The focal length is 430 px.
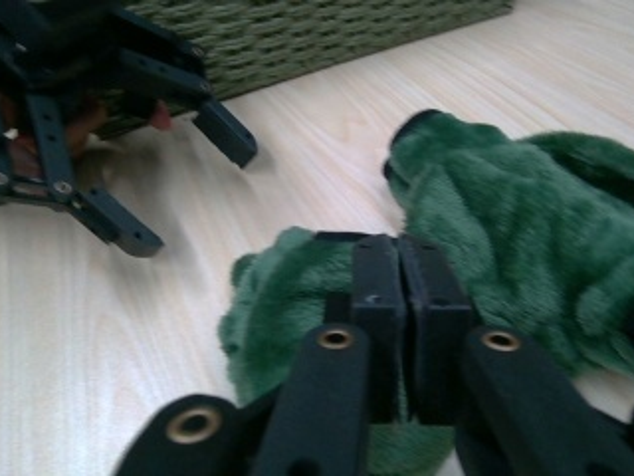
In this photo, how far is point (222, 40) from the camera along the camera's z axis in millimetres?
306

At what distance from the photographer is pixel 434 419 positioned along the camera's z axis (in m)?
0.08

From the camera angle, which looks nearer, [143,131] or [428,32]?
[143,131]

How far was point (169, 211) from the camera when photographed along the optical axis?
26.4 centimetres

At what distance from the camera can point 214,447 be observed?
0.05 m

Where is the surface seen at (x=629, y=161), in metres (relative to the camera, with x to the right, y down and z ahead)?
(0.149, -0.037, 0.194)

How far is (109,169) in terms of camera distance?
29.8 cm

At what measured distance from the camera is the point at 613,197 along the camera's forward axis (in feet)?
0.60

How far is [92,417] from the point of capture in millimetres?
187

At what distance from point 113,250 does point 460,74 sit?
0.27 meters

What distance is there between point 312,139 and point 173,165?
9.3 cm

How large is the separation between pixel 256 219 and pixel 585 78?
0.27 meters

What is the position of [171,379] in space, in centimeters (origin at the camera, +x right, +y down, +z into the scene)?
(-6.3, 6.2, 19.4)

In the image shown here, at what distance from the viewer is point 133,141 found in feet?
1.04

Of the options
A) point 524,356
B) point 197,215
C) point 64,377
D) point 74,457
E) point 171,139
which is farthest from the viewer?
point 171,139

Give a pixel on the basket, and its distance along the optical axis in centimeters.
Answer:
(327,38), 33.6 centimeters

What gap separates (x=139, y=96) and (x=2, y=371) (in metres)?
0.16

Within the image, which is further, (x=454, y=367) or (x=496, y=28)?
(x=496, y=28)
